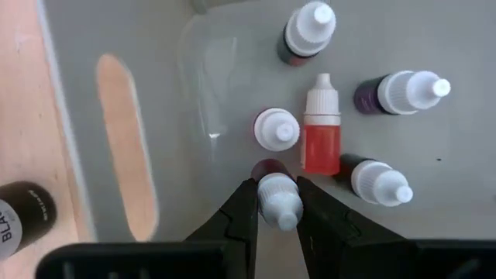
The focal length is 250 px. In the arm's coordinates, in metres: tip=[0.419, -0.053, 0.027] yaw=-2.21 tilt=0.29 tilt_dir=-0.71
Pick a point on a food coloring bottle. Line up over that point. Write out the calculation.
Food coloring bottle: pixel (277, 193)
Going straight down, the gripper lands at: (273, 185)
Offset right in the image ≈ -0.001 m
Offset up in the image ≈ 0.002 m
Image right, in the arm's axes = (cos(yaw), sin(yaw)) = (cos(-2.21), sin(-2.21)) = (-0.597, -0.803)
Image up, in the arm's axes = (-sin(yaw), cos(yaw)) = (0.803, -0.597)
Move = offset right * image right + offset up * image up = -0.001 * (-0.597, -0.803) + 0.002 * (0.803, -0.597) = (0.002, 0.000) m
Target = tip + move = (0.419, -0.053) + (0.002, 0.000) = (0.421, -0.053) m
Length of the move = sqrt(0.002^2 + 0.000^2) = 0.002 m
Lined up before the move (within 0.02 m)? 0.002 < 0.02, so yes
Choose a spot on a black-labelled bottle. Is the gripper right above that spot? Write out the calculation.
Black-labelled bottle: pixel (18, 218)
Going straight down, the gripper lands at: (273, 185)
Offset right in the image ≈ -0.118 m
Offset up in the image ≈ -0.017 m
Image right, in the arm's axes = (cos(yaw), sin(yaw)) = (cos(-2.21), sin(-2.21)) = (-0.597, -0.803)
Image up, in the arm's axes = (-sin(yaw), cos(yaw)) = (0.803, -0.597)
Move = offset right * image right + offset up * image up = -0.118 * (-0.597, -0.803) + (-0.017) * (0.803, -0.597) = (0.057, 0.105) m
Target = tip + move = (0.419, -0.053) + (0.057, 0.105) = (0.476, 0.052) m
Length of the move = sqrt(0.057^2 + 0.105^2) = 0.119 m
Lined up (within 0.02 m)? 0.119 >= 0.02, so no
